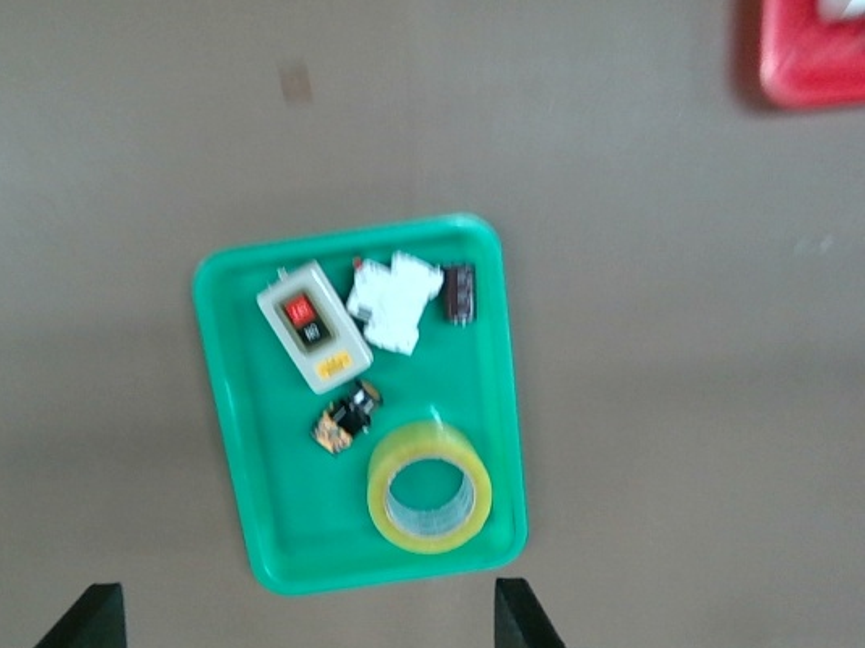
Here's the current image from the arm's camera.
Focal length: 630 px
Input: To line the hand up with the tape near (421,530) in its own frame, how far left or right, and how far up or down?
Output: Right: 7.3 centimetres, then down: 13.4 centimetres.
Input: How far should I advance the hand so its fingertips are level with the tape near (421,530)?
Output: 40.2 centimetres.
